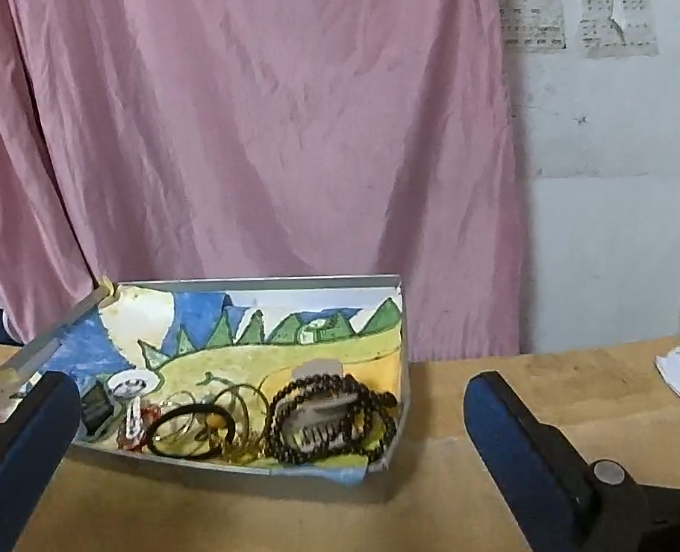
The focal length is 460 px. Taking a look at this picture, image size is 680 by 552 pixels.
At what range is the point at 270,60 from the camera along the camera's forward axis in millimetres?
769

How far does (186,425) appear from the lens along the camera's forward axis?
0.31 metres

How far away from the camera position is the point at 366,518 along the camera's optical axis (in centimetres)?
24.2

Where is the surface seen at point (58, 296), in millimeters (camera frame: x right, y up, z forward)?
(-577, -51, 822)

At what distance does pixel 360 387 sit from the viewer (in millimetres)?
274

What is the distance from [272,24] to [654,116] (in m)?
0.80

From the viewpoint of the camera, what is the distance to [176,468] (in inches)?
9.96

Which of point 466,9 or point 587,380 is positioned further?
point 466,9

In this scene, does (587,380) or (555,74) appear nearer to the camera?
(587,380)

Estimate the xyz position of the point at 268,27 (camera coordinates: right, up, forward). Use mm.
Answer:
(-119, 453, 742)

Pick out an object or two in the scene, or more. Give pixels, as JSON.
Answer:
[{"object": "tray", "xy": [205, 464]}]

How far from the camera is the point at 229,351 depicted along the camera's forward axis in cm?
41.4

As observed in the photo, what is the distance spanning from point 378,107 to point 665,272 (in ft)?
2.55

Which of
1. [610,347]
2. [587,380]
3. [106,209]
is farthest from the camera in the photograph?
[106,209]

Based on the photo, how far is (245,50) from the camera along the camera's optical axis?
76.6 centimetres

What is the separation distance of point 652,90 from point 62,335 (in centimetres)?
110.1

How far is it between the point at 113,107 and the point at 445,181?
685mm

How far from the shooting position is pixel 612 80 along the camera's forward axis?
0.75m
